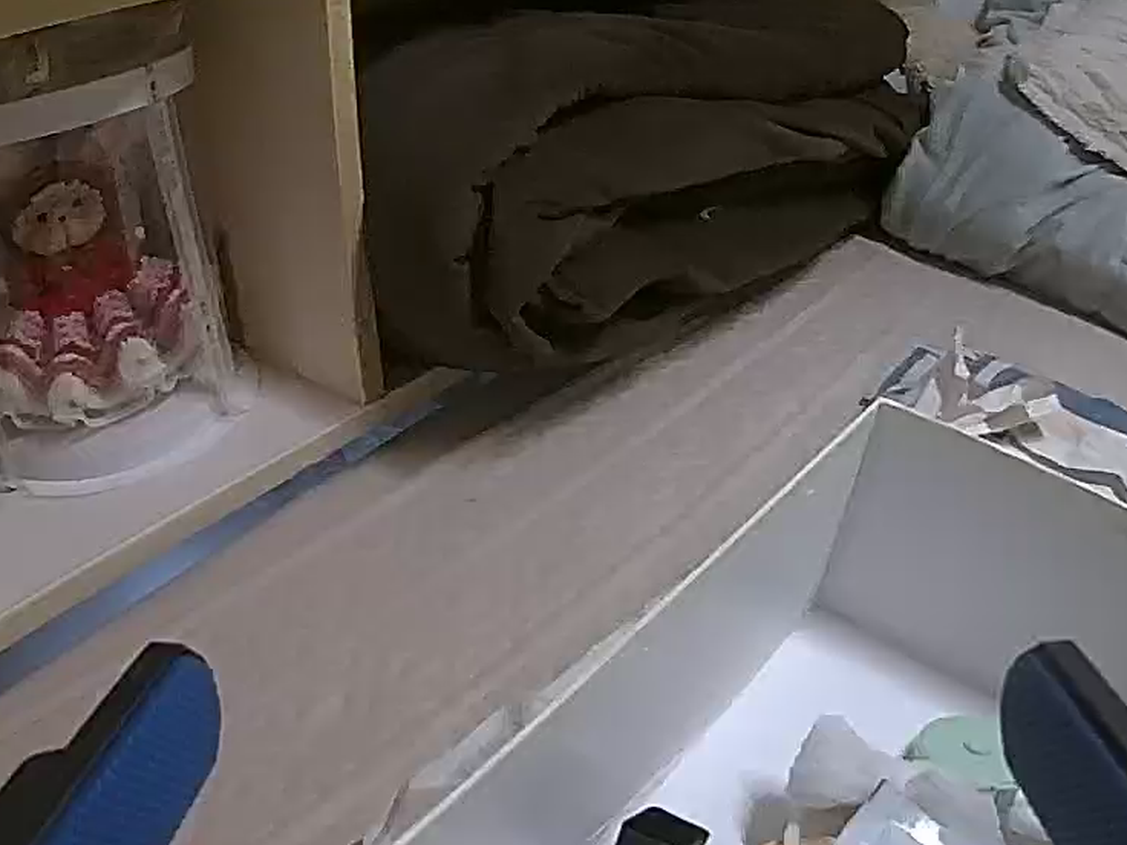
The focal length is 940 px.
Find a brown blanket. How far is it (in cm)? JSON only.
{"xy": [573, 179], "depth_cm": 49.3}
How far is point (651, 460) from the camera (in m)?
0.55
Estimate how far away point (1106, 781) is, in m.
0.08
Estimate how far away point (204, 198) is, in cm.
54.6
